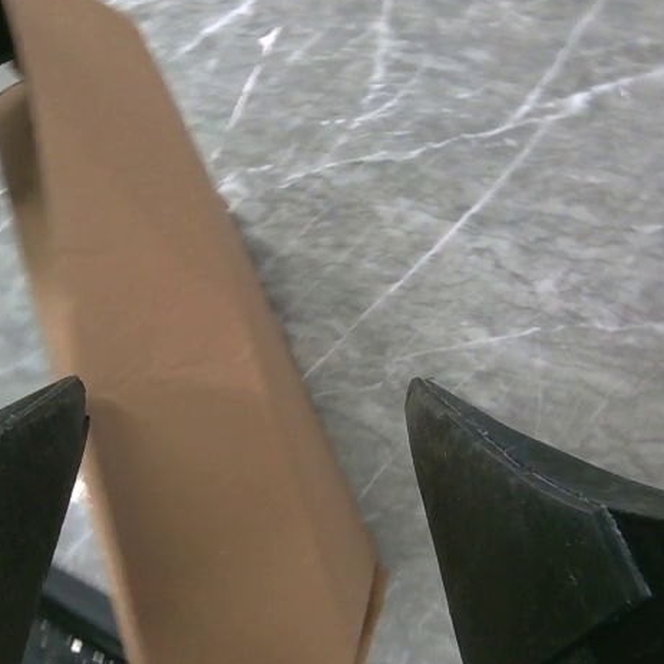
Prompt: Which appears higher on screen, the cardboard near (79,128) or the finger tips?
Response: The cardboard near (79,128) is higher in the 2D image.

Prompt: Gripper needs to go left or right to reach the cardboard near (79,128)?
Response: I'd say left.

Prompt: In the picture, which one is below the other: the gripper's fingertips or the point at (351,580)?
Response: The point at (351,580) appears below the gripper's fingertips in the picture.

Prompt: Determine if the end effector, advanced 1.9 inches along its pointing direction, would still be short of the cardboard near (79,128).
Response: Yep

